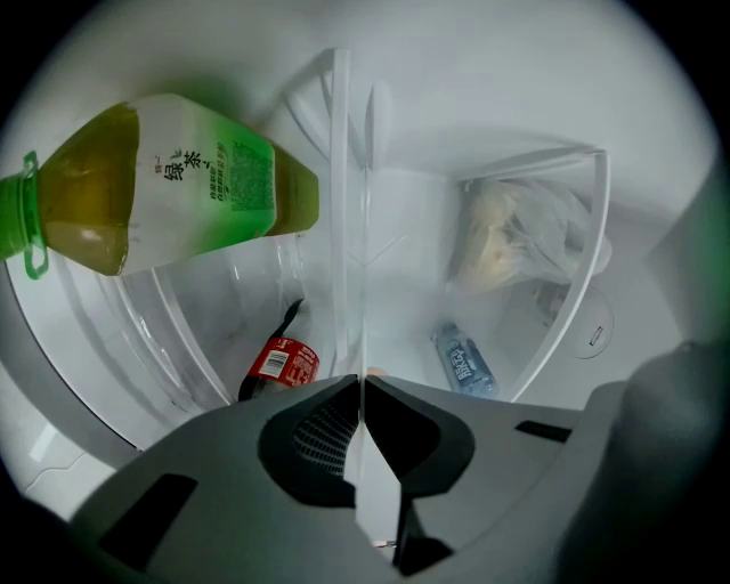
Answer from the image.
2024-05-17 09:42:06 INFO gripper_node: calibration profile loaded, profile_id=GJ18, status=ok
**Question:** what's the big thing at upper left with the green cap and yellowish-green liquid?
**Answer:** It's a large bottle of green tea.

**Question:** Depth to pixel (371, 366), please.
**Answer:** Close to 0.37 metres.

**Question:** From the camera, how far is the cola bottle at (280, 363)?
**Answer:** Roughly 0.22 metres.

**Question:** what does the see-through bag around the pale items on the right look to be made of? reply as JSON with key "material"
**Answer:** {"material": "plastic"}

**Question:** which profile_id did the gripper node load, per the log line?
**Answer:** The gripper node loaded profile_id GJ18.

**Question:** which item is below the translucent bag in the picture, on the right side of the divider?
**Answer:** a small bluish bottle

